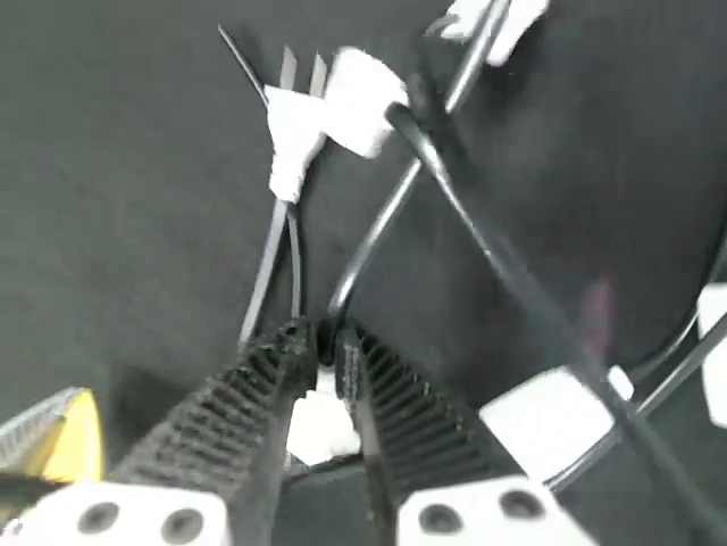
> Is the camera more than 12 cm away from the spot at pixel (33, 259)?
yes
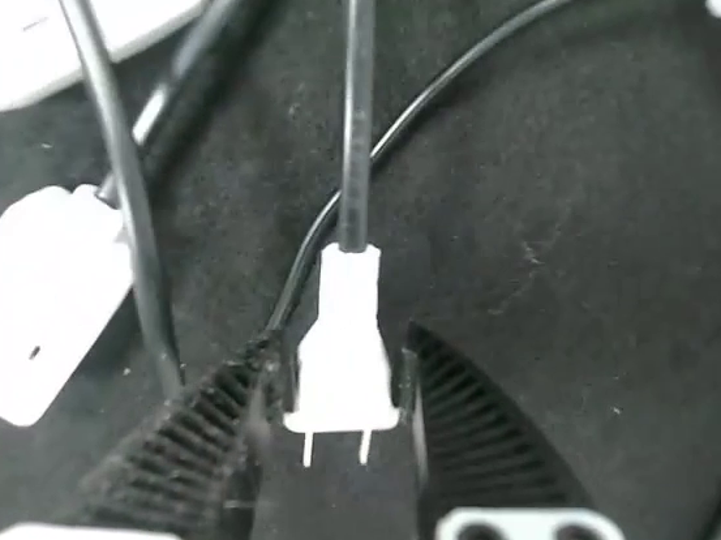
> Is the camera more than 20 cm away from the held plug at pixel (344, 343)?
no
